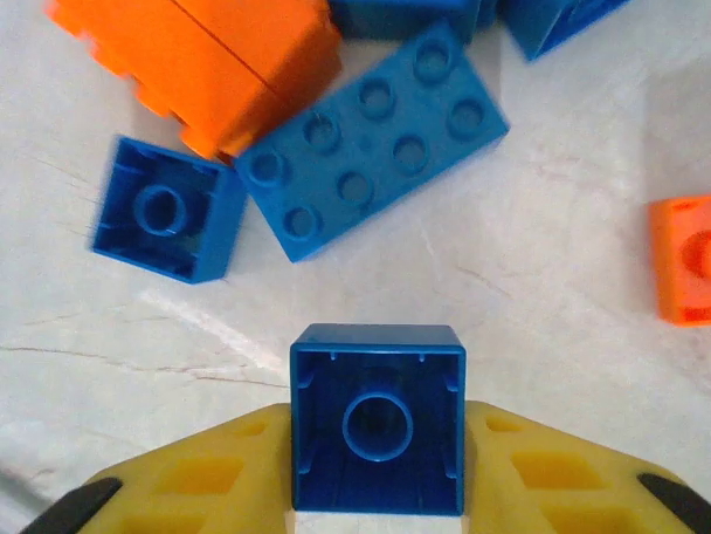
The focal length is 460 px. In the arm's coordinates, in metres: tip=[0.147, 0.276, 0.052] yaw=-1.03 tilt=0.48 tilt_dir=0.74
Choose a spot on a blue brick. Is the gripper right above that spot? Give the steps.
Blue brick: at (378, 390)
Where the gripper would land: (376, 428)
Offset right in the image ≈ 0.002 m
Offset up in the image ≈ 0.011 m
Image right, in the arm's axes = (cos(yaw), sin(yaw)) = (cos(-1.03), sin(-1.03)) = (0.515, -0.857)
Image up, in the arm's axes = (-sin(yaw), cos(yaw)) = (0.857, 0.515)
Move = offset right · image right + offset up · image up = 0.002 · (0.515, -0.857) + 0.011 · (0.857, 0.515) = (0.010, 0.004) m
Target = tip + move = (0.147, 0.276) + (0.010, 0.004) = (0.157, 0.280) m
Length of the move = √(0.010² + 0.004²) = 0.011 m
Lined up (within 0.02 m)? 0.011 < 0.02, so yes
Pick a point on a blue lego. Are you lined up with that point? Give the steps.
Blue lego: at (172, 209)
Where the gripper would land: (376, 428)
Offset right in the image ≈ -0.060 m
Offset up in the image ≈ 0.050 m
Image right, in the arm's axes = (cos(yaw), sin(yaw)) = (cos(-1.03), sin(-1.03)) = (0.515, -0.857)
Image up, in the arm's axes = (-sin(yaw), cos(yaw)) = (0.857, 0.515)
Move = offset right · image right + offset up · image up = -0.060 · (0.515, -0.857) + 0.050 · (0.857, 0.515) = (0.012, 0.077) m
Target = tip + move = (0.147, 0.276) + (0.012, 0.077) = (0.159, 0.353) m
Length of the move = √(0.012² + 0.077²) = 0.078 m
Lined up (within 0.02 m)? 0.078 ≥ 0.02, so no
